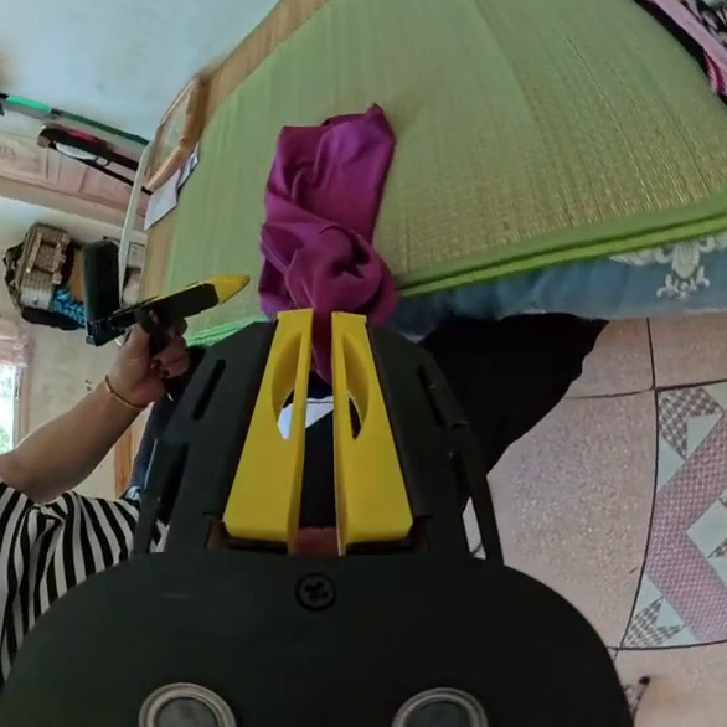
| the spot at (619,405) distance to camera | 603 mm |
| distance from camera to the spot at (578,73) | 220 mm |
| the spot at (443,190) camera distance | 313 mm |
